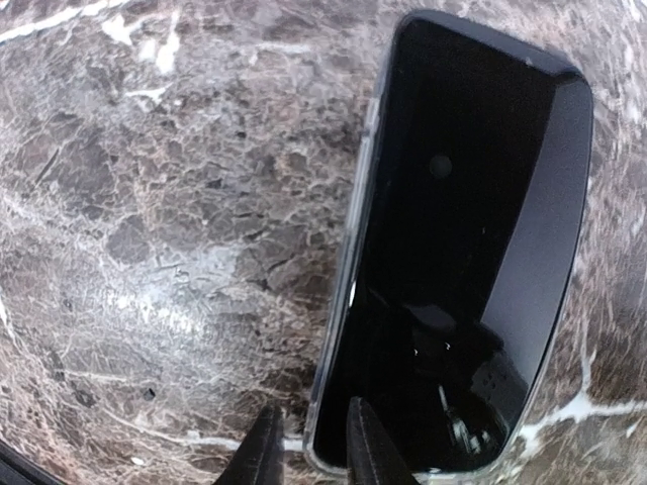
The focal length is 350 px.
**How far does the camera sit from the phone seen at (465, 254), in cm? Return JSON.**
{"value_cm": 10.0}

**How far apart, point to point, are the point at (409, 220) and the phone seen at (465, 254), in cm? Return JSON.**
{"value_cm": 2.1}

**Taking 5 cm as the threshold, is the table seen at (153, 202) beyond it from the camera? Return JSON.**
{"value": true}

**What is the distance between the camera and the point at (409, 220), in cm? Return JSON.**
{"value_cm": 10.0}

